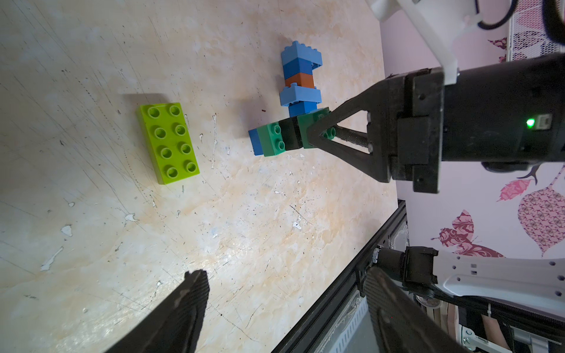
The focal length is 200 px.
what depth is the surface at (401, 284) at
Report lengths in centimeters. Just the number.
42.0

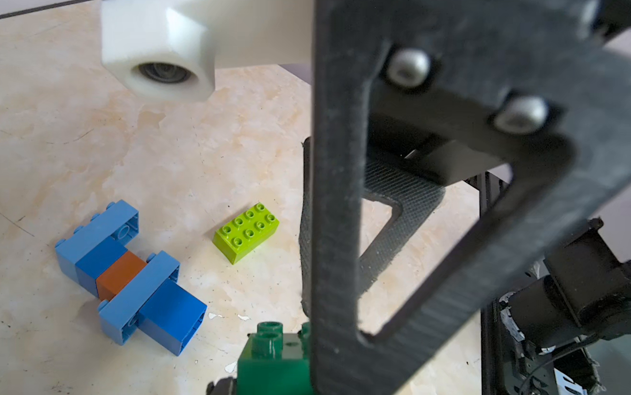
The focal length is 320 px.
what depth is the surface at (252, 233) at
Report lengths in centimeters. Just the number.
31.7

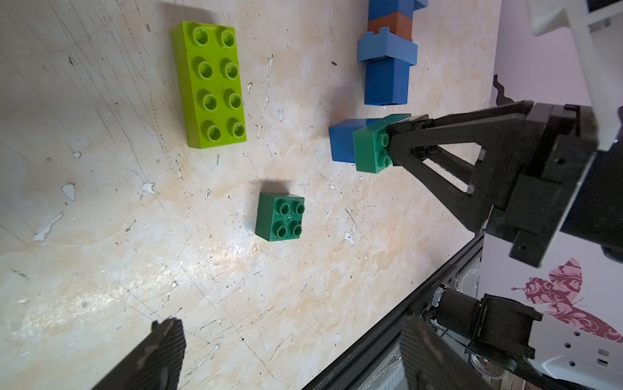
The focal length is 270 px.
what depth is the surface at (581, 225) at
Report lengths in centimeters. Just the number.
15.5

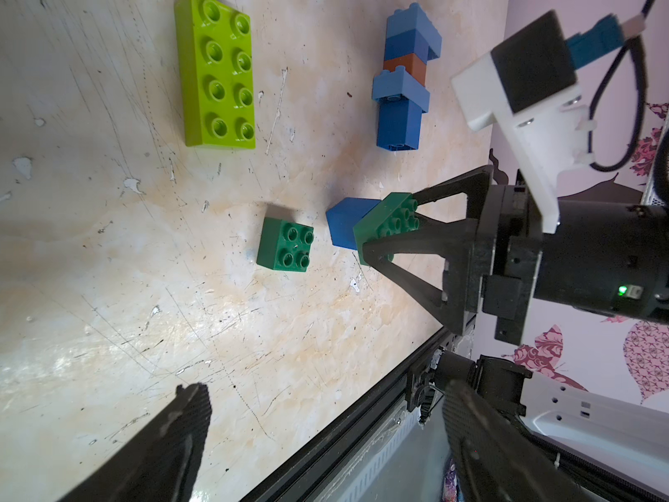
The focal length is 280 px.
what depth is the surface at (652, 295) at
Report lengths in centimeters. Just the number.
14.1

